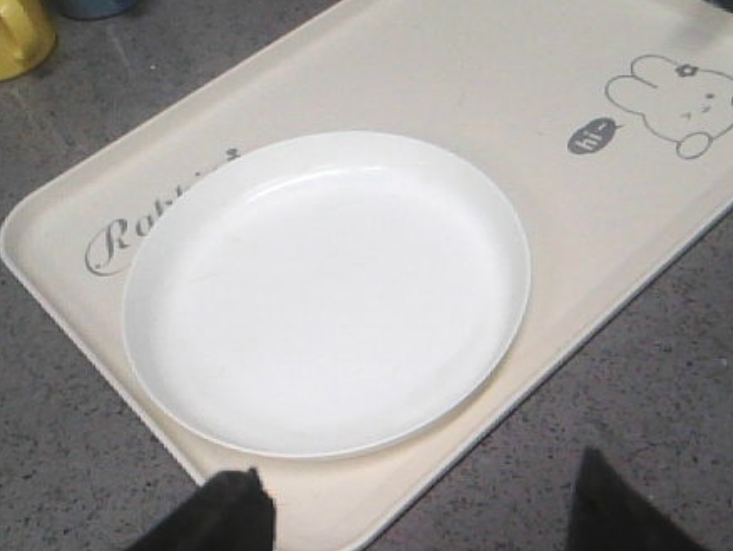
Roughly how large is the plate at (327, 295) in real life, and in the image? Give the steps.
Real size ~ 18.1 cm
Edges: (124, 293), (527, 293)
Apparent size = 527 - 124 = 403 px
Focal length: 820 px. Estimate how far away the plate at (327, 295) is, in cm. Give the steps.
Depth = focal length * real size / apparent size = 820 * 18.1 / 403 = 36.8 cm
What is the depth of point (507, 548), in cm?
30.9
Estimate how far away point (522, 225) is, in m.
0.40
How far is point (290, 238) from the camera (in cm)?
40.4
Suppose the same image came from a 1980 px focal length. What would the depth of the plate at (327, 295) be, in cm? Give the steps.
Depth = focal length * real size / apparent size = 1980 * 18.1 / 403 = 88.9 cm
